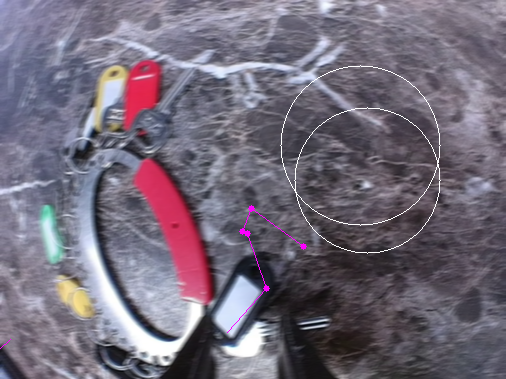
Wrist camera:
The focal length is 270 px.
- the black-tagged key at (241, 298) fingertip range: 0.02 metres
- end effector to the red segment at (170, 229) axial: 0.05 metres
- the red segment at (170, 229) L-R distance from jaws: 0.04 metres left
